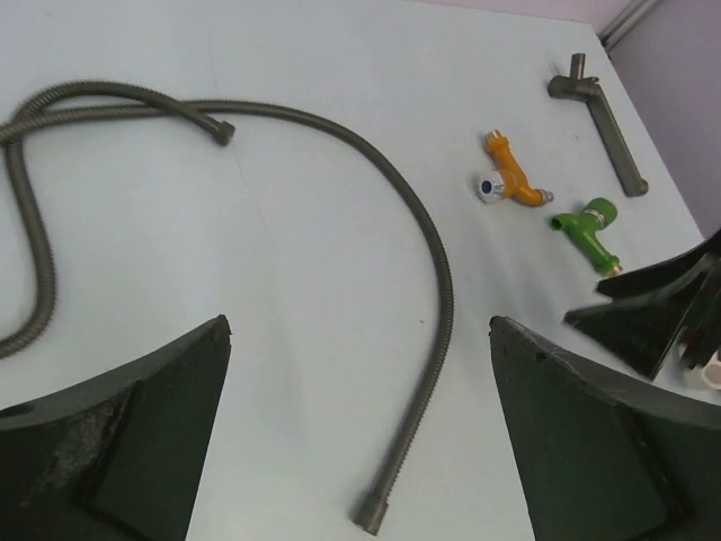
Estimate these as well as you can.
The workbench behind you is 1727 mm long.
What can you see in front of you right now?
A long dark ribbed hose lies on a white surface near an orange, a green and a dark grey tap-like fitting, with dark gripper fingers at the edges of the view.

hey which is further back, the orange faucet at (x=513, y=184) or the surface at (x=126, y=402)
orange faucet at (x=513, y=184)

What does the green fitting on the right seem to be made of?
Mostly plastic

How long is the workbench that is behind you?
The workbench behind me is 1727 mm long.

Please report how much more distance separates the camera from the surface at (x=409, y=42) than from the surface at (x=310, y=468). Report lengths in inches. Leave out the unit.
9.0

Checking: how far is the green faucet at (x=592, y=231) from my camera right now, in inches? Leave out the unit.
21.6

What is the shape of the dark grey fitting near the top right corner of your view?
Roughly L-shaped

